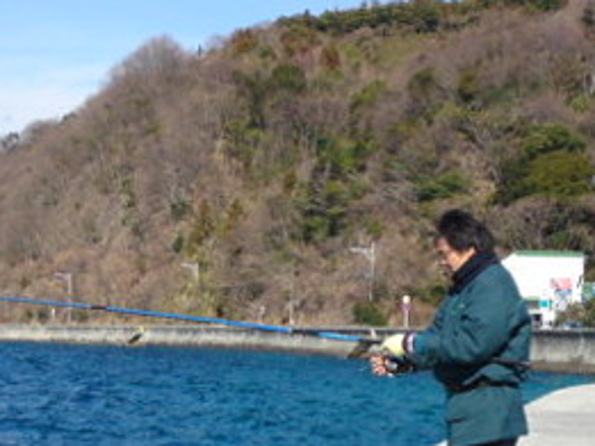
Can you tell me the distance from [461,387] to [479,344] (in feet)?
0.97

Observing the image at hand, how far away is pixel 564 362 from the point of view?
198 feet

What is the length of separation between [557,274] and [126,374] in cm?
2757

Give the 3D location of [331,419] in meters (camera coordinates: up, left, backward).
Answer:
(-4.22, -0.73, -29.29)

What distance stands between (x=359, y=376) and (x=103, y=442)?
1287 inches

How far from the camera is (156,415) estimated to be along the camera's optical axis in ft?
97.5

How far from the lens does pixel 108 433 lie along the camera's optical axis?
2514cm

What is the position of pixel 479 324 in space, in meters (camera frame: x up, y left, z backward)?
(-0.46, -0.83, -6.30)

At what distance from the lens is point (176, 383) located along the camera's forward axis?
1837 inches

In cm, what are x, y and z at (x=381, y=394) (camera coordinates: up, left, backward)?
(-521, -254, -4148)

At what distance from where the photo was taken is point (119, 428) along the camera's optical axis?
2618 centimetres

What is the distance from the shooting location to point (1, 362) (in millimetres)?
68220

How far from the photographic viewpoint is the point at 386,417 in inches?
1205

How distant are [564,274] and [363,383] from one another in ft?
88.2

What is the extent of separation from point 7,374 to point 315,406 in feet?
76.0

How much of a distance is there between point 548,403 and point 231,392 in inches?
816

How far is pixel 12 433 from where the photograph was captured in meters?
25.1

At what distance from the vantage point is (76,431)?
25.7 metres
